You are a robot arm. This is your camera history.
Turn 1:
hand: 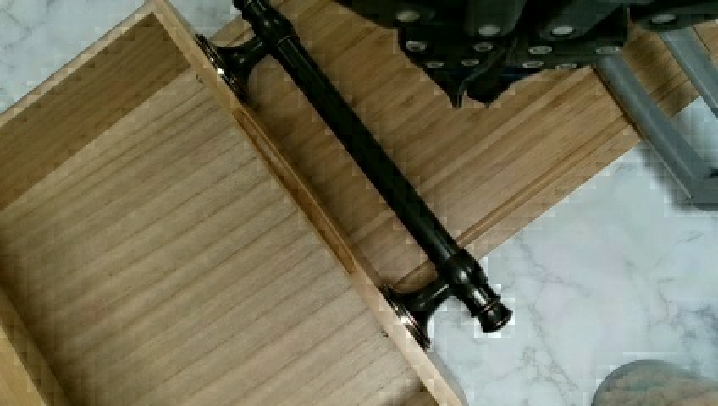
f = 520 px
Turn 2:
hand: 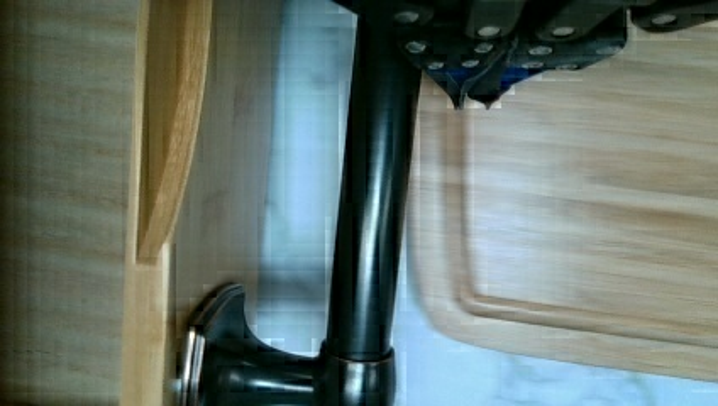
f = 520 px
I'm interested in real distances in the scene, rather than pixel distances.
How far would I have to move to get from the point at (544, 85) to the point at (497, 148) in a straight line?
approx. 0.032 m
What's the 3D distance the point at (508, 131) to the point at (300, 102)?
approx. 0.092 m
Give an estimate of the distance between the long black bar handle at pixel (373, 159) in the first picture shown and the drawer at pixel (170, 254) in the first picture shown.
approx. 0.198 m
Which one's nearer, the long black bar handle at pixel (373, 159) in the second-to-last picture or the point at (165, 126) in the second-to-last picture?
the long black bar handle at pixel (373, 159) in the second-to-last picture
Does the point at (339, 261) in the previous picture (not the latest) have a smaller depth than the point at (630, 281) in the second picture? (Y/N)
N
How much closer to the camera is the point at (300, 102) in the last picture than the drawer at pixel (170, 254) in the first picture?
0.207 m
